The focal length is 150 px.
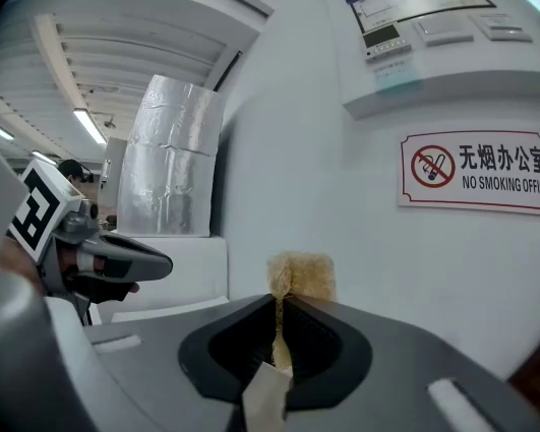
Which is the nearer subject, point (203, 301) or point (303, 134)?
point (303, 134)

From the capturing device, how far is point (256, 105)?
555 mm

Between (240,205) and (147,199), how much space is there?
13.86 inches

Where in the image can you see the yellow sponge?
(303, 273)

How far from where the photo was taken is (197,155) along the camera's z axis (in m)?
0.598

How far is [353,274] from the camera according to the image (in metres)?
0.231

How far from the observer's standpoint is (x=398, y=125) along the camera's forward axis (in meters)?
0.182

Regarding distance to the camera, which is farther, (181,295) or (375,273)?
(181,295)

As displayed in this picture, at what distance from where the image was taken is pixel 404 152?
0.582 ft

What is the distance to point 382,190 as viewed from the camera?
8.08 inches

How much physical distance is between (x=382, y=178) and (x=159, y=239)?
25.78 inches

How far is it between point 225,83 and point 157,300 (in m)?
1.576

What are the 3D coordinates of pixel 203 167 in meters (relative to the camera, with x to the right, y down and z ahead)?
(-0.283, -0.208, 0.617)

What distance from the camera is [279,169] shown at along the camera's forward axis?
1.345 ft

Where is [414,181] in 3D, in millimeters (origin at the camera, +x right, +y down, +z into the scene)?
(209, -53, 166)

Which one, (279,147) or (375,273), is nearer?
(375,273)

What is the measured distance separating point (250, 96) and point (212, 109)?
0.622ft

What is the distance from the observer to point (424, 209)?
0.154 meters
